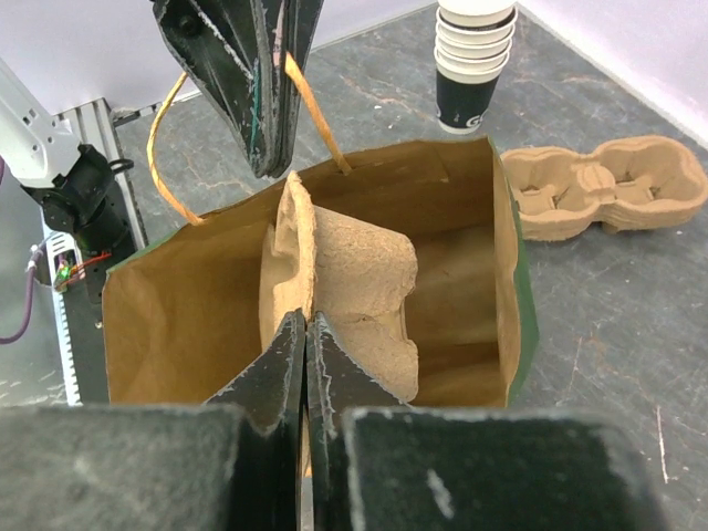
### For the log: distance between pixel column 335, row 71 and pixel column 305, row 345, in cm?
Around 74.6 cm, point to point.

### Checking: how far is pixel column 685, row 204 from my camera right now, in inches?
Approximately 20.4 in.

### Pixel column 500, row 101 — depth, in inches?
28.3 in or so.

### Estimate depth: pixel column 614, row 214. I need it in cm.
Somewhere near 53.3 cm.

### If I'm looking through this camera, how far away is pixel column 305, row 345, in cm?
Somewhere near 11.3 cm.

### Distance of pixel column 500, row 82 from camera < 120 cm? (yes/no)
yes

